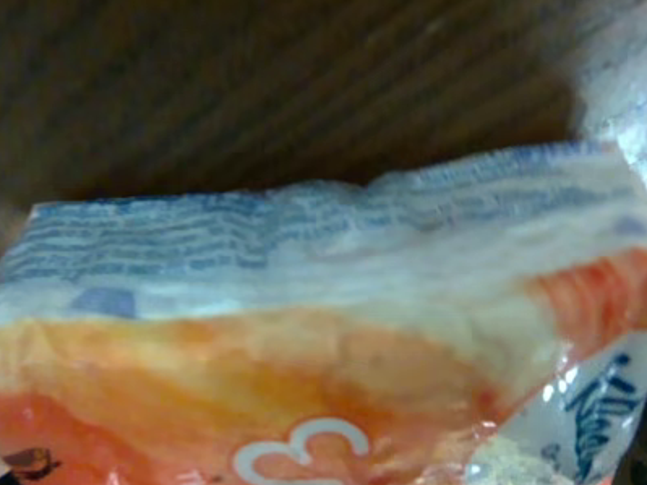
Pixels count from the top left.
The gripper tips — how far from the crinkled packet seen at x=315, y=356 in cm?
The fingertips are 5.3 centimetres from the crinkled packet seen at x=315, y=356.
